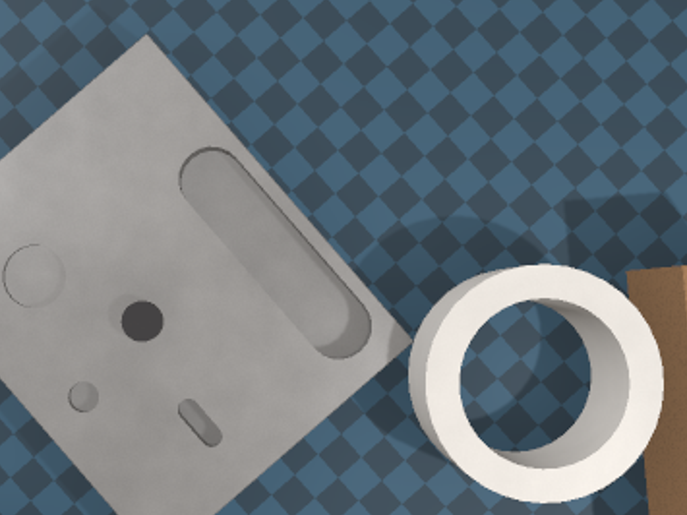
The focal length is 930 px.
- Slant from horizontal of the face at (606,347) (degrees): 90
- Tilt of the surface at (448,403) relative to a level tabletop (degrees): 0
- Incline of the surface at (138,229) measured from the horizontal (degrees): 0
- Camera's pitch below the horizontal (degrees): 84
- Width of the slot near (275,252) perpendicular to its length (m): 0.03
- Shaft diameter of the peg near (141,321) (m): 0.02
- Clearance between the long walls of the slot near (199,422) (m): 0.01
